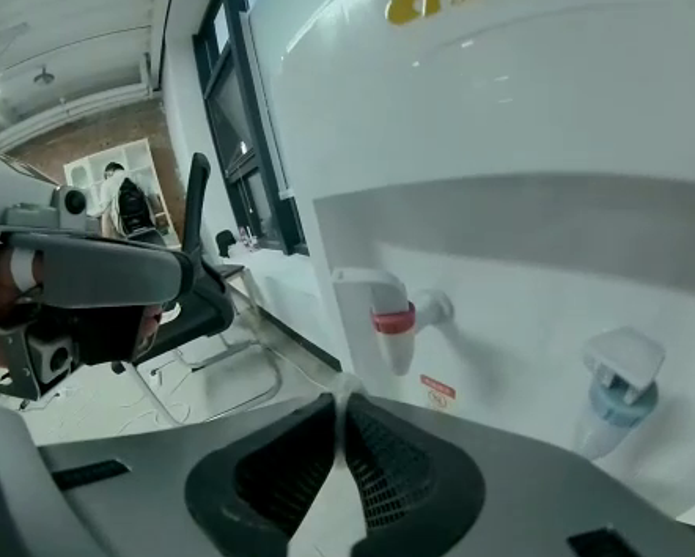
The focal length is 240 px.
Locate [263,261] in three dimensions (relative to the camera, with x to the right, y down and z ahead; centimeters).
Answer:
(-57.6, -11.3, 156.2)

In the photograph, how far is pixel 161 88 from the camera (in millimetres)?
1904

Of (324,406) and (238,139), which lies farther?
(238,139)

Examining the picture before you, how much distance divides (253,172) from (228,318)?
4.431ft

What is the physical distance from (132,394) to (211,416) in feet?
2.245

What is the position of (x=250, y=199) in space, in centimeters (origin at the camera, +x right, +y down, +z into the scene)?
(-86.0, -71.0, 195.8)

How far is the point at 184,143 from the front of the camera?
5.681 feet

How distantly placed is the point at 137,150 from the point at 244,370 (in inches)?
110.56

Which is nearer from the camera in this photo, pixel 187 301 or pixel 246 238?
pixel 187 301

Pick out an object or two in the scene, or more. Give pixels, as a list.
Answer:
- white water dispenser (573, 112)
- blue tap (615, 386)
- red tap (392, 317)

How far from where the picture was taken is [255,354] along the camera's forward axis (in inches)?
50.23

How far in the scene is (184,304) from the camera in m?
0.878

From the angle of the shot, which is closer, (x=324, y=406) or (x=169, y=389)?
(x=324, y=406)

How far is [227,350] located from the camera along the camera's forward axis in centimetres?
129.3

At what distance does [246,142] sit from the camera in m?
1.539

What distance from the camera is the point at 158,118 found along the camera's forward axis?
81.99 inches

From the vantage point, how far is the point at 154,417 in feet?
2.867

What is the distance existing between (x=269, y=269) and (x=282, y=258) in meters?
0.179
